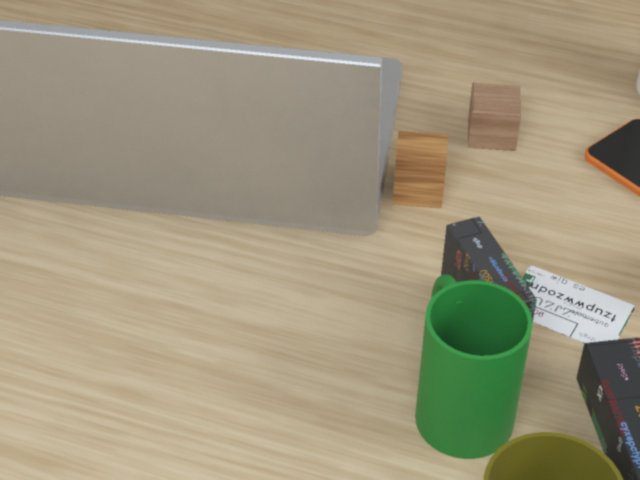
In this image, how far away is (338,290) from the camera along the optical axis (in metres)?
1.024

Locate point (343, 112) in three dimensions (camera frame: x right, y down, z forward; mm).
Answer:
(16, -88, 934)

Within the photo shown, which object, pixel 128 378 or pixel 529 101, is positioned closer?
pixel 128 378

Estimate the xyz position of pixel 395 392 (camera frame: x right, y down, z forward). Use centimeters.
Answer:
(5.3, 10.8, 95.3)

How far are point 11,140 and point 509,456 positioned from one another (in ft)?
1.476

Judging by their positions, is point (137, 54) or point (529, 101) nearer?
point (137, 54)

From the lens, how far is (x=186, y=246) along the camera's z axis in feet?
3.462

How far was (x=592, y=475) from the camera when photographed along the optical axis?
2.728ft

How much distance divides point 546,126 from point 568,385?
0.290 meters

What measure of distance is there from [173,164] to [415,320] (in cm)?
21.6

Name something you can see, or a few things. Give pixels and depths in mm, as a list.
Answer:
- card (576, 308): 1013 mm
- mug (464, 384): 860 mm

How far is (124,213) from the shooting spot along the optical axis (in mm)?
1081

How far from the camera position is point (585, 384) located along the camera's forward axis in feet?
3.096

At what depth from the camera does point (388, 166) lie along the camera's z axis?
3.699 ft

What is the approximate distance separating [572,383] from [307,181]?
244 millimetres

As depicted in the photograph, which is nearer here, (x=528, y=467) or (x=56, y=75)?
(x=528, y=467)

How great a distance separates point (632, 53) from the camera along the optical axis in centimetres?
124.7

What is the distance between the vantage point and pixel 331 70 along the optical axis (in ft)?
2.944
